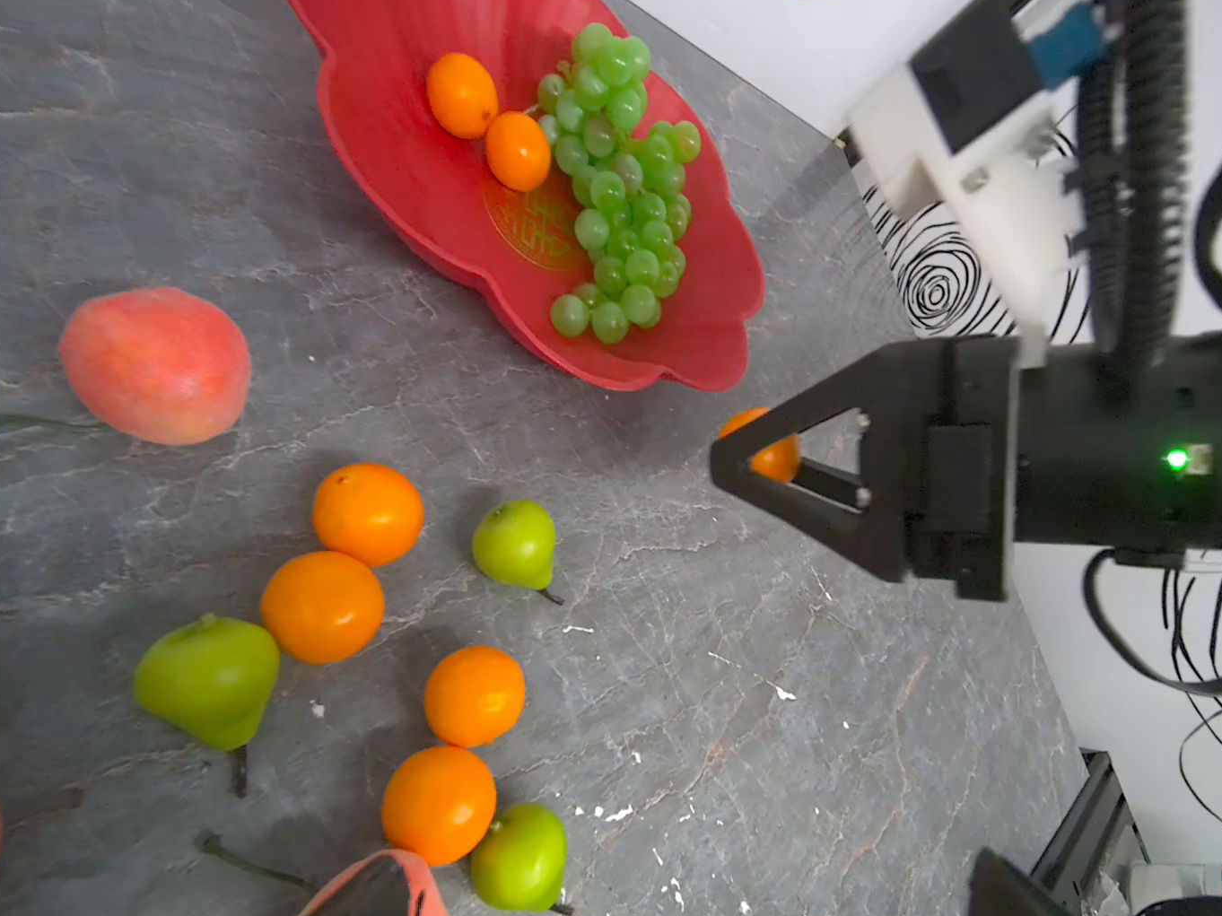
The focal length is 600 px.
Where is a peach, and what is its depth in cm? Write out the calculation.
Location: (155, 352)
Edges: (131, 434), (179, 291)
Apparent size = sqrt((179 - 131)^2 + (434 - 291)^2) = 151 px
Actual size ≈ 4.0 cm
Depth = focal length * actual size / apparent size = 600 * 4.0 / 151 = 15.9 cm
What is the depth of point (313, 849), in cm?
18.1
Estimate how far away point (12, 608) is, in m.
0.156
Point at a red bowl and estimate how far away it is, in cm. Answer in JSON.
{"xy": [496, 235], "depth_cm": 30.6}
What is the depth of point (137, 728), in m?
0.164
